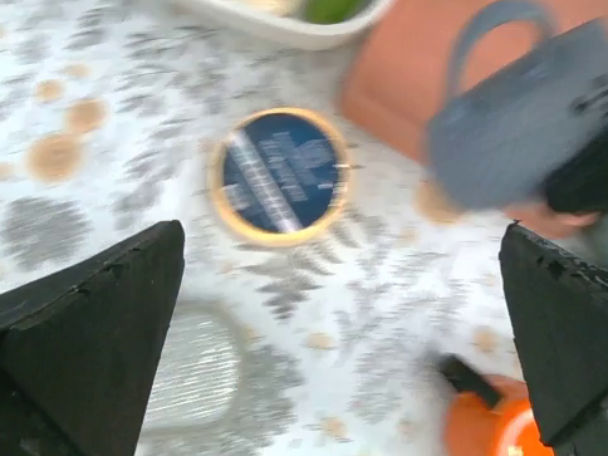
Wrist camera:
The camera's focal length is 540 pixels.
> Figure out whether the orange mug at [489, 430] lies left or right of the hand. Tell me briefly.
Right, that's it.
> Check the distance from my fingertips to the grey mug at [510, 127]. Measure in cm. Tell me briefly.
Looks like 10.1 centimetres.
> How far forward, along the gripper's axis, is the orange mug at [489, 430] from the tips of the jaws in cm? Tell me briefly.
0.9 centimetres ahead.
